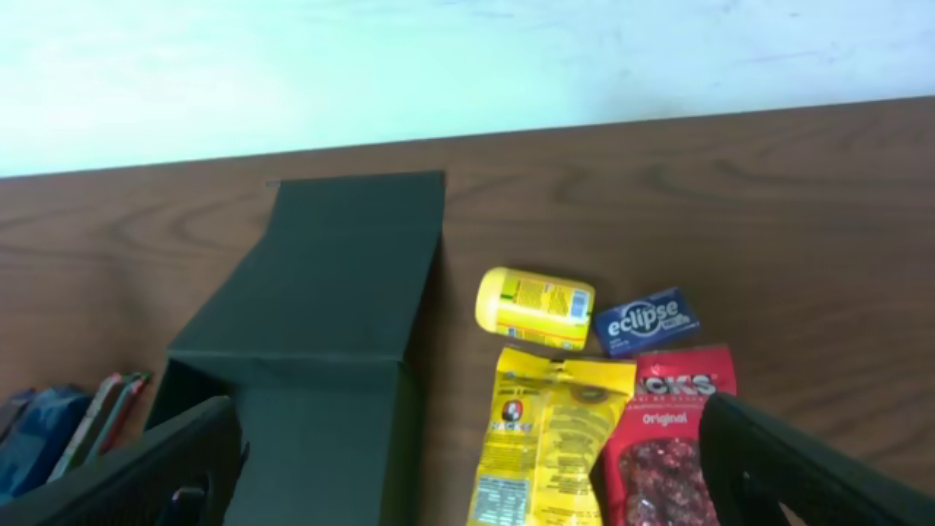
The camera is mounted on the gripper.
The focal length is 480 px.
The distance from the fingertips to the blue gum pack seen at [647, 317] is 33 cm.
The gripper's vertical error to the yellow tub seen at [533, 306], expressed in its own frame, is 12 cm down.
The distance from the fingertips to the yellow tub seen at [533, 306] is 29 cm.
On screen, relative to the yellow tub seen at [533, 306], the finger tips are lower.
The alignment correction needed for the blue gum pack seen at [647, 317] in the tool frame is 15 cm to the right and 13 cm down.
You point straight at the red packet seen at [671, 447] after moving 15 cm to the right and 19 cm down.
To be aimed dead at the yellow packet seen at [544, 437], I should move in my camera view down.
